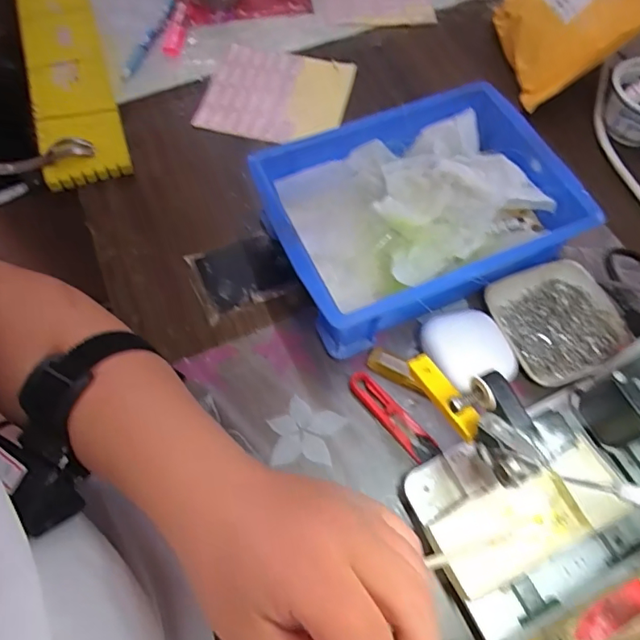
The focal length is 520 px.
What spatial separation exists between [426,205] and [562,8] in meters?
0.28

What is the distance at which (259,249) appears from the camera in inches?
19.43

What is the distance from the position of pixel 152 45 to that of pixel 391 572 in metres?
0.63

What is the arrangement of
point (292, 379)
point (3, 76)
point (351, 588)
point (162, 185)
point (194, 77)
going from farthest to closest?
point (3, 76) → point (194, 77) → point (162, 185) → point (292, 379) → point (351, 588)

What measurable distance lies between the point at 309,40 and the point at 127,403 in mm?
545

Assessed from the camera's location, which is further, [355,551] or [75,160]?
[75,160]

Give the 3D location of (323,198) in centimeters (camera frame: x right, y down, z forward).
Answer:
(0.3, -11.5, 48.7)

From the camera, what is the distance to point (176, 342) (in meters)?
0.45

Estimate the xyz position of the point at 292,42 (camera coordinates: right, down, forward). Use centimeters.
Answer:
(-3.4, -35.3, 65.6)

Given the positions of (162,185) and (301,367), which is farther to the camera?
(162,185)

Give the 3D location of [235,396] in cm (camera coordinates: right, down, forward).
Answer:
(-6.8, 6.1, 41.5)

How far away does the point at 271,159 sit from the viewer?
17.70 inches

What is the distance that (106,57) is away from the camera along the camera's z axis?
58.7cm

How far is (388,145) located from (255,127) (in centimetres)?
16.2

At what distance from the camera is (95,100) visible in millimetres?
565

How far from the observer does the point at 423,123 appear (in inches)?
19.11

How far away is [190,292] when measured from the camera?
1.530 feet

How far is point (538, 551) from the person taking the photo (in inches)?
13.28

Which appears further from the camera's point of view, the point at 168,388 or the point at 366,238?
the point at 366,238

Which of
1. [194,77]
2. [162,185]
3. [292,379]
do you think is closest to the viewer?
[292,379]

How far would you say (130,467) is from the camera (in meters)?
0.27

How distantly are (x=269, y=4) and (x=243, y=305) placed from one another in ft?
1.49

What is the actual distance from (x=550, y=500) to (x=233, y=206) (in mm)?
383
